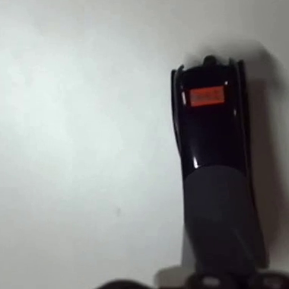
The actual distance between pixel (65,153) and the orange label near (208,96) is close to 10.0 cm.
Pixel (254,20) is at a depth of 28.7 cm.
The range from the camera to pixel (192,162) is 25.6 cm.
